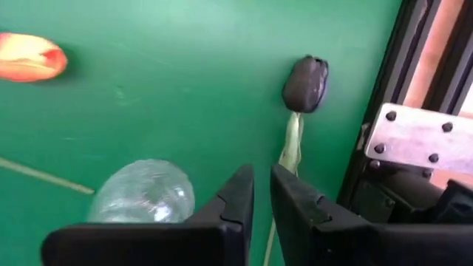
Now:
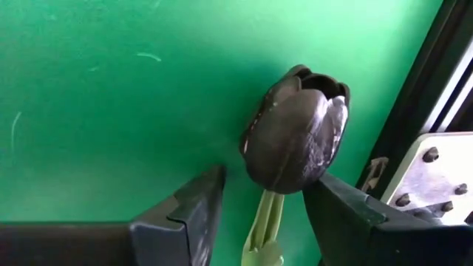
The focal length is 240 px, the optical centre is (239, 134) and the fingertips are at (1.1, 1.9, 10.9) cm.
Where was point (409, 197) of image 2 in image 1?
[384, 147]
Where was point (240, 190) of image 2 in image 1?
[274, 120]
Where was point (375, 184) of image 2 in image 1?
[363, 141]
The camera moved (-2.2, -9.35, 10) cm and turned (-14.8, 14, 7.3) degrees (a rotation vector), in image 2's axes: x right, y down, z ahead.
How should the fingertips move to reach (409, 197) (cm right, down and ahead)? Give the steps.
Match in image 1: (384, 147)
Lens distortion: small
Corrected for the turn = (384, 147) rotated by (14.8, -14, -7.3) degrees = (312, 72)
Disparity in y = 72 - 197 = -125 px
Pixels from centre = 72 - 134 = -62 px
Depth = (focal length * move down - pixels from centre * move ahead) / disparity = (240 * (-9.35) - (-62) * 10) / (-125) = (-2244 - (-620)) / (-125) = -1624 / (-125) = 13.0 cm
Right of the camera ≈ 9.4 cm
Down from the camera ≈ 3.5 cm
From the fingertips = (right, down, depth) - fingertips = (9.4, 3.5, 13.0) - (1.1, 1.9, 10.9) = (8.3, 1.6, 2.1) cm
Between the fingers? no
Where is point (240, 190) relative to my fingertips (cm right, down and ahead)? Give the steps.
Match in image 1: (274, 120)
Lens distortion: small
Corrected for the turn = (274, 120) rotated by (14.8, -14, -7.3) degrees = (209, 55)
Disparity in y = 55 - 190 = -135 px
Pixels from centre = 55 - 134 = -79 px
Depth = (focal length * move down - pixels from centre * move ahead) / disparity = (240 * (-9.35) - (-79) * 10) / (-135) = (-2244 - (-790)) / (-135) = -1454 / (-135) = 10.8 cm
Right of the camera = (x - centre x) * depth / focal length = (240 - 239) * 10.8 / 240 = 0.0 cm
Down from the camera = (y - centre y) * depth / focal length = (190 - 134) * 10.8 / 240 = 2.5 cm
From the fingertips = (right, down, depth) - fingertips = (0.0, 2.5, 10.8) - (1.1, 1.9, 10.9) = (-1.1, 0.6, -0.1) cm
Between the fingers? yes
